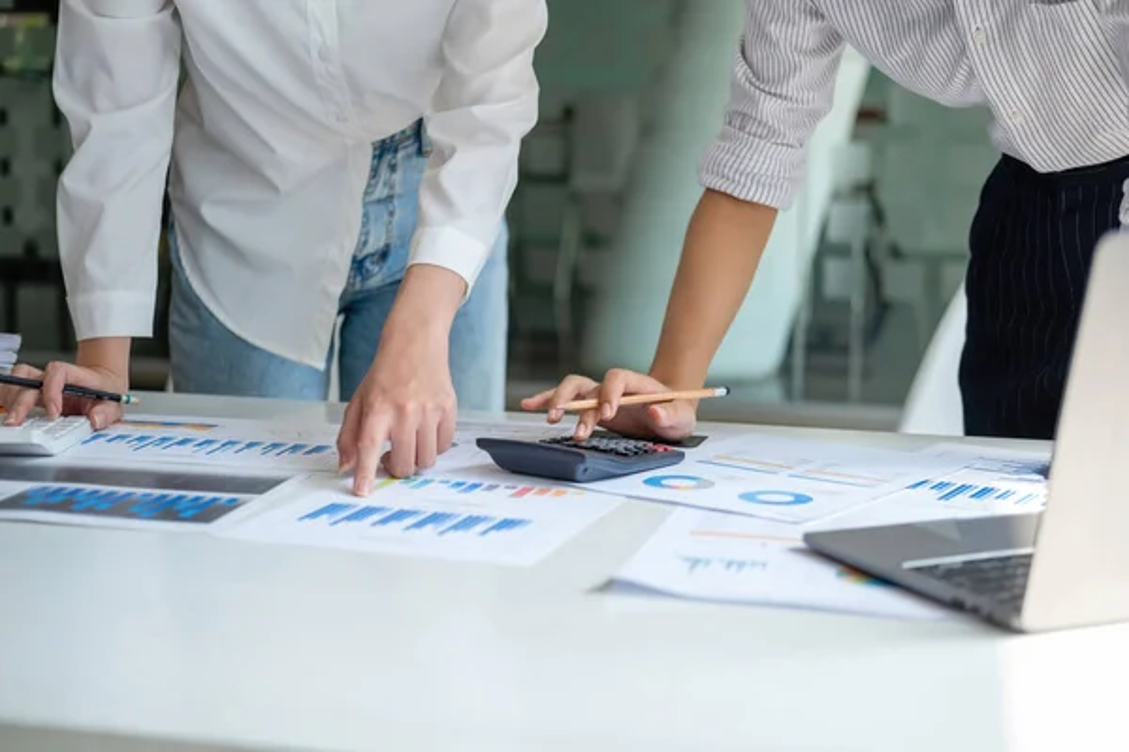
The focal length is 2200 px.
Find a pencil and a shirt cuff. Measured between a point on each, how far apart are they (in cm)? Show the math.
Pencil: at (646, 399), depth ≈ 177.5 cm
Shirt cuff: at (749, 170), depth ≈ 203.5 cm
Difference in the image plane ≈ 23.4 cm
Depth difference = 203.5 - 177.5 = 26.0 cm
Distance = sqrt(difference in the image plane^2 + depth difference^2) = sqrt(23.4^2 + 26.0^2) = 35.0 cm
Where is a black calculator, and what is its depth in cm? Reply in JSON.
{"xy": [580, 457], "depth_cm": 163.0}
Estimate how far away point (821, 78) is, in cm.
204.2
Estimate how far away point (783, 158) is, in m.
2.036
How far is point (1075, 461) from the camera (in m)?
1.238
